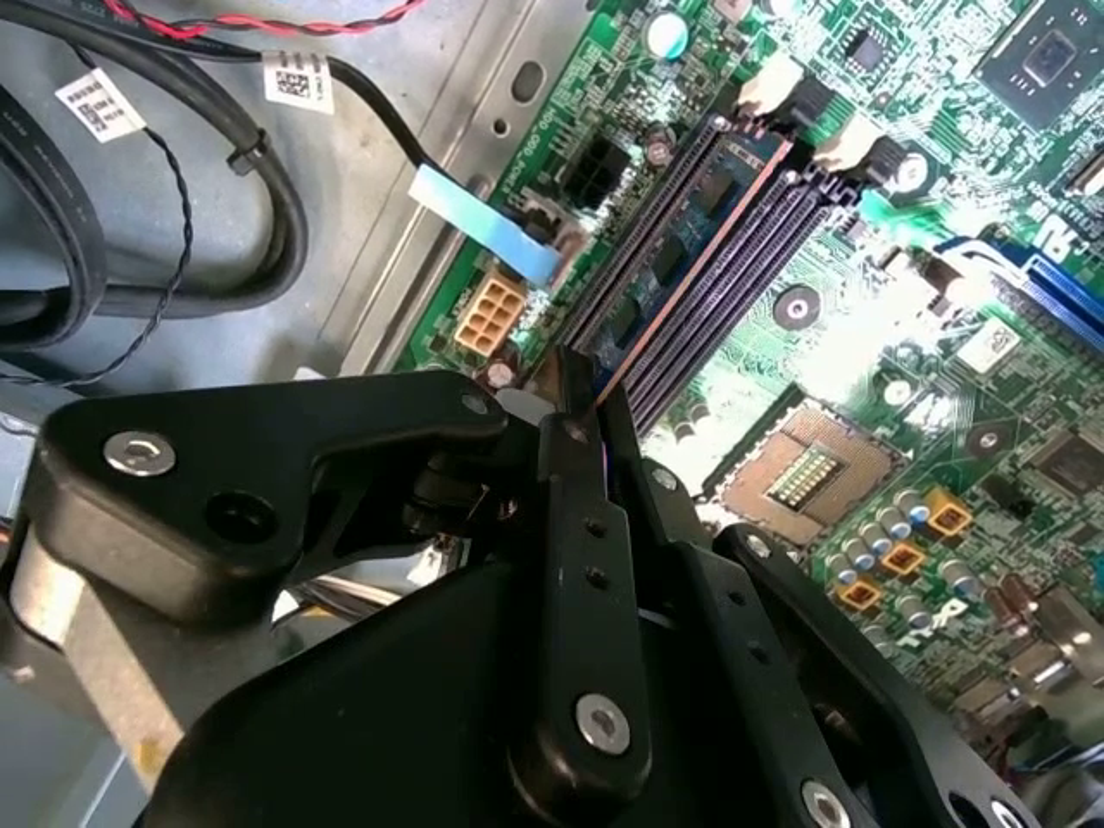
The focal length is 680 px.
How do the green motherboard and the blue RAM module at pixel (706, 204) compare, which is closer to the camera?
blue RAM module
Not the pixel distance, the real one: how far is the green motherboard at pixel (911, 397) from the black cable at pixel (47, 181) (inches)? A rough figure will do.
8
